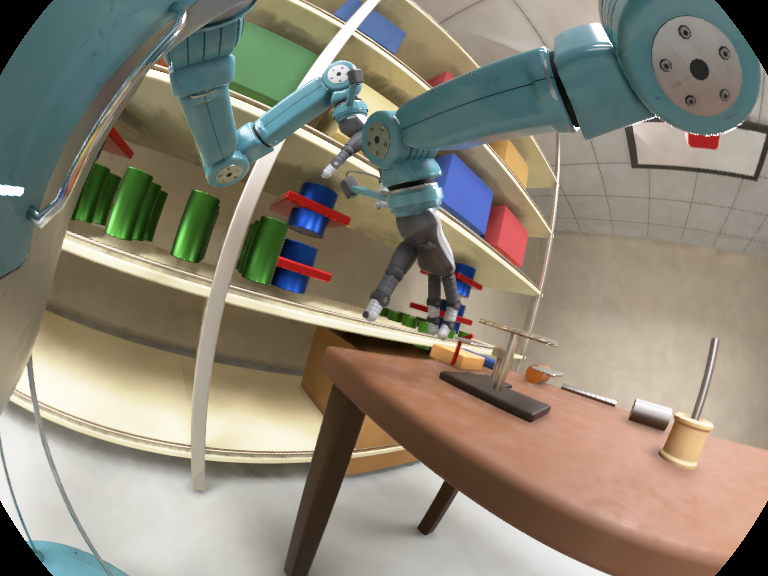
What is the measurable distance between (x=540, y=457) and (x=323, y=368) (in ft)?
1.124

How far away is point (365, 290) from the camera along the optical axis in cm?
249.6

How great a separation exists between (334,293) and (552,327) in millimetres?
4244

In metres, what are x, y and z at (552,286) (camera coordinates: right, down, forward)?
(3.344, -0.030, 4.522)

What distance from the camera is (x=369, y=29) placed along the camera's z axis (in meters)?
0.780

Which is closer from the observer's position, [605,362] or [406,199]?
[406,199]

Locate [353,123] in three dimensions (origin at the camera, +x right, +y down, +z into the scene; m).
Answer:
(-0.053, -0.284, 0.394)

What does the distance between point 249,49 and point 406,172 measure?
88.6 cm

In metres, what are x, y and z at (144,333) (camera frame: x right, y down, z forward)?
(-1.790, 0.340, 1.384)

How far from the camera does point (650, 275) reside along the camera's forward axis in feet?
9.649

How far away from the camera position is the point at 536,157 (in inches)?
63.86

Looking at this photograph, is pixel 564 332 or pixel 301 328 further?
pixel 564 332

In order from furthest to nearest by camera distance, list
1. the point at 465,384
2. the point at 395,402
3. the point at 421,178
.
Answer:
the point at 465,384
the point at 395,402
the point at 421,178

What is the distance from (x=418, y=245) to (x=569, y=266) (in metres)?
5.397

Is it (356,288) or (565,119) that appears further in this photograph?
(356,288)

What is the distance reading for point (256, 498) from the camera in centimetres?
66.8

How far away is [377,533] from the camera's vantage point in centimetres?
67.7

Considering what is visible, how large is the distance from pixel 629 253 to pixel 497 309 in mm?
2904

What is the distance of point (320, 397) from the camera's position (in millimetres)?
1243

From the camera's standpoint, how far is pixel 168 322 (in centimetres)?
150.2

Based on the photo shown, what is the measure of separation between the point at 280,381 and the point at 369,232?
105.0 cm

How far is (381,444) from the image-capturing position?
40.20 inches

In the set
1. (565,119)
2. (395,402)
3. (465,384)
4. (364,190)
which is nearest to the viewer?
(565,119)
